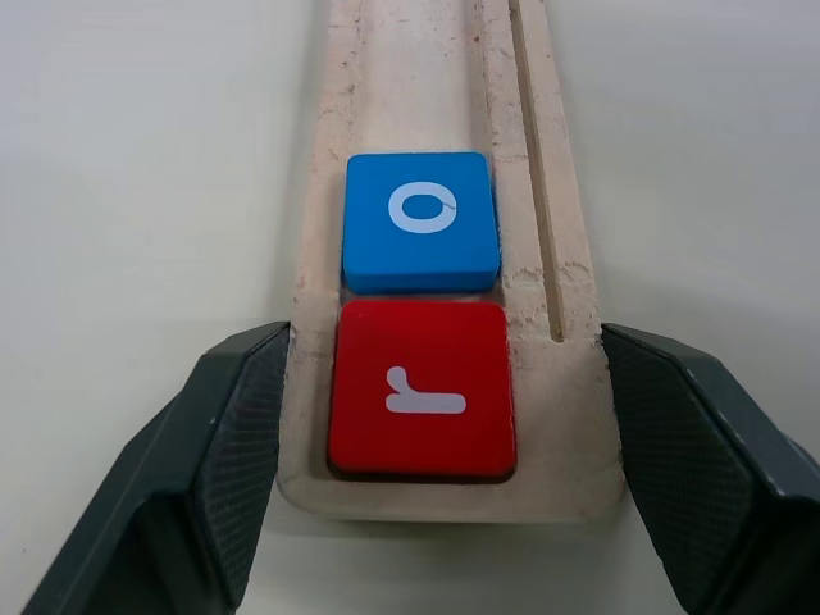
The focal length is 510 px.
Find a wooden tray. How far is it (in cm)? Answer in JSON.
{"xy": [426, 76], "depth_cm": 13.3}
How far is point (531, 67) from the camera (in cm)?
13.0
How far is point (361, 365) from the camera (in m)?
0.089
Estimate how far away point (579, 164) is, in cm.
13.2
